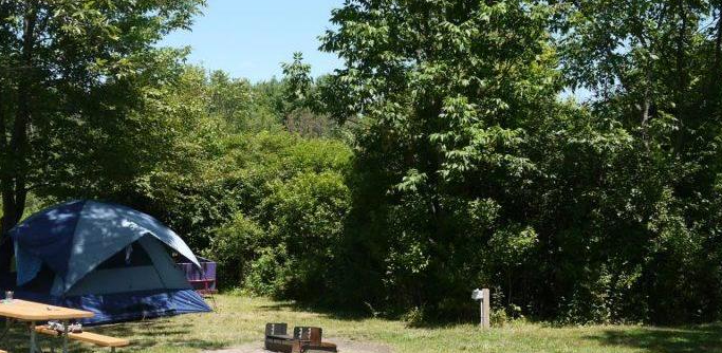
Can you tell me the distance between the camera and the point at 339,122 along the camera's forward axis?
13.5 meters

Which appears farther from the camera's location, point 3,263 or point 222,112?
point 222,112

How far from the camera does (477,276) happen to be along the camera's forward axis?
12.4 metres

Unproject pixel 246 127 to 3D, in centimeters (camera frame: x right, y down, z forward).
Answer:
(-851, -367, 5689)

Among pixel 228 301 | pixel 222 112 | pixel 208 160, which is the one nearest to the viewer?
pixel 228 301

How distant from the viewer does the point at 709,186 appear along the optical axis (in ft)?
42.5

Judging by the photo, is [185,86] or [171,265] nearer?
[171,265]

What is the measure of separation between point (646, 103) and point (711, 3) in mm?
2003

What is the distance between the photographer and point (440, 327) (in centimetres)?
1234

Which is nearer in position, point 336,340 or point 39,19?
point 336,340

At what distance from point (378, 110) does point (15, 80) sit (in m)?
6.37

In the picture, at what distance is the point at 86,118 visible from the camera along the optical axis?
14256 millimetres

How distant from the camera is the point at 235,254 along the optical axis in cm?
1741

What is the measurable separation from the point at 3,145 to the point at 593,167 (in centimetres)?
1073

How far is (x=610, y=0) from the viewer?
1333 cm

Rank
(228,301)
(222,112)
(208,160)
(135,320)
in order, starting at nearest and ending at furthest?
1. (135,320)
2. (228,301)
3. (208,160)
4. (222,112)

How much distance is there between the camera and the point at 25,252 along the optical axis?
12858 mm

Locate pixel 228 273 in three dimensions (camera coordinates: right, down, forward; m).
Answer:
(-3.11, 2.28, 18.05)

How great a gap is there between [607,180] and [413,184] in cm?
327

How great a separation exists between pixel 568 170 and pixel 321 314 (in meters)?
5.11

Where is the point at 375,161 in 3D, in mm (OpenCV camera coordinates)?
(274, -283, 14042)

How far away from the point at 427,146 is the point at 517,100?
173 cm

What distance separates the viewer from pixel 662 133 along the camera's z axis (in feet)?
43.7
